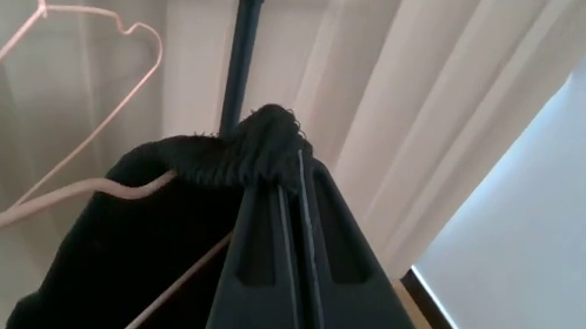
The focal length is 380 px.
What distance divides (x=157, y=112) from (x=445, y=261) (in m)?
1.180

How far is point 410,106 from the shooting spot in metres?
0.841

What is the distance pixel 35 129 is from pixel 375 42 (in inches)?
22.97

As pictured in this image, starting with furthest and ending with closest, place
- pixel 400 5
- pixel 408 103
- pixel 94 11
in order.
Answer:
pixel 408 103, pixel 400 5, pixel 94 11

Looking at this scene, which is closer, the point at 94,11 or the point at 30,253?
the point at 94,11

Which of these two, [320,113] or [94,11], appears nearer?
[94,11]

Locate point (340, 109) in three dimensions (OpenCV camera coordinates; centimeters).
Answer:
(9.3, -10.9, 76.9)

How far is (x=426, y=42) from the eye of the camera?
0.730 m

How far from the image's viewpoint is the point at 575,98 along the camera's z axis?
0.982 metres

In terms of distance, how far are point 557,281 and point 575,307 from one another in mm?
73

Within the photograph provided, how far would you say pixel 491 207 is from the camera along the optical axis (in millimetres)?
1217

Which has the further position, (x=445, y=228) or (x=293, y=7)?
(x=445, y=228)

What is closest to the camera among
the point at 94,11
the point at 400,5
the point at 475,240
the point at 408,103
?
the point at 94,11

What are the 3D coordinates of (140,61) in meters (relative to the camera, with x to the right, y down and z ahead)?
(-0.230, -0.155, 0.553)

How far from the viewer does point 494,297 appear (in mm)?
1234

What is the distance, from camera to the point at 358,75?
2.371 feet

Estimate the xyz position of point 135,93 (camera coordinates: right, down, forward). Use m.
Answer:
(-0.253, -0.115, 0.588)

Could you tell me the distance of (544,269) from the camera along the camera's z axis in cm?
109.5

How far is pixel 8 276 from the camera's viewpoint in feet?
2.337

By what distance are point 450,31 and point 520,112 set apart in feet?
1.522

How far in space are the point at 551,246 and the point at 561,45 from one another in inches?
20.88

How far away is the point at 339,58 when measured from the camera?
26.71 inches

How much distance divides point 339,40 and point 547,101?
71.9cm
